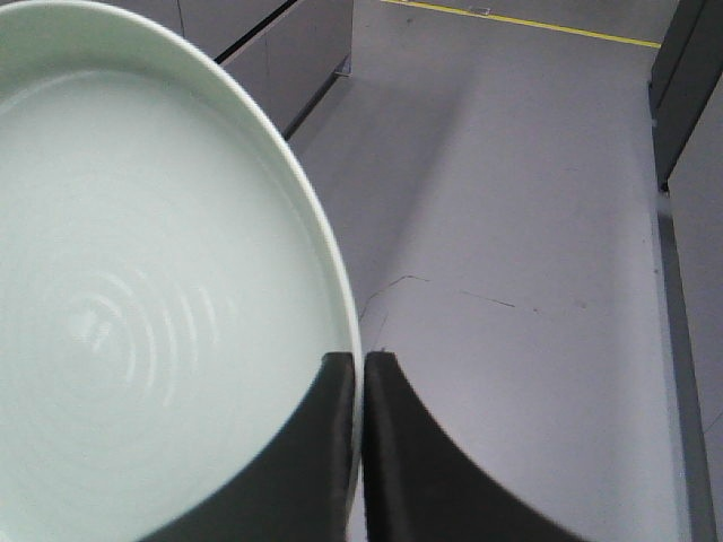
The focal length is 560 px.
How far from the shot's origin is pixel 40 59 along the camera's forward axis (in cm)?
15.7

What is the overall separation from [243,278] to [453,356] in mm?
1276

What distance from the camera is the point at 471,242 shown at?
1.691 m

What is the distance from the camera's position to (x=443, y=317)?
57.71 inches

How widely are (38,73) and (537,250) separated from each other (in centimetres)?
164.3

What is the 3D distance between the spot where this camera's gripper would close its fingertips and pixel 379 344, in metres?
1.089

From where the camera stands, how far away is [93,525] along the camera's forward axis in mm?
149

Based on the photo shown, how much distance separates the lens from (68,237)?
0.164m

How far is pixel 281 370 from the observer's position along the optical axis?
0.468ft

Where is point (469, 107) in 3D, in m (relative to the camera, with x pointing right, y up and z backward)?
(0.452, 0.598, -2.311)

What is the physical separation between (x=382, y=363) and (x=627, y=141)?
7.725 ft

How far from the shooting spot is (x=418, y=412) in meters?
0.091

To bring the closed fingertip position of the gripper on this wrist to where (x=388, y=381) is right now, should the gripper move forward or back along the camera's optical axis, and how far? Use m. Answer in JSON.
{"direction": "back", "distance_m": 0.020}

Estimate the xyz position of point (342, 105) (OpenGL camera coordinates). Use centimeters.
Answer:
(-6.9, 59.6, -226.4)

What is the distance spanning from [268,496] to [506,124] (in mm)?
2297

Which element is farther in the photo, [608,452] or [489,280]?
[489,280]

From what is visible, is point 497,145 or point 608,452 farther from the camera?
point 497,145

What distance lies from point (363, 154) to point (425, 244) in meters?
0.512

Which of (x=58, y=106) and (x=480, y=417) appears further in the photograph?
(x=480, y=417)

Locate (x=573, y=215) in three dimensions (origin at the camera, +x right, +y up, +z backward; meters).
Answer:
(0.692, 0.121, -1.818)

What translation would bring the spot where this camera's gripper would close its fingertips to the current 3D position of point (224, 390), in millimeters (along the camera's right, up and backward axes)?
(-36, -6, -28)

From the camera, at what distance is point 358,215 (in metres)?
1.760

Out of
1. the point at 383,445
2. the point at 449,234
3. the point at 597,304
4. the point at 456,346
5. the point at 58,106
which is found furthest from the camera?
the point at 449,234

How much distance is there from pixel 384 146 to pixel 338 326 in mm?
2003

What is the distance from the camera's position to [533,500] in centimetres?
112.5

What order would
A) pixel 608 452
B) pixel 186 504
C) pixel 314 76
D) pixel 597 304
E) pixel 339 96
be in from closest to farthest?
pixel 186 504
pixel 608 452
pixel 597 304
pixel 314 76
pixel 339 96

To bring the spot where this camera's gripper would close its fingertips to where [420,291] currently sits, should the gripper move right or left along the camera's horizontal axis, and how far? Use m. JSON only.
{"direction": "right", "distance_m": 0.144}
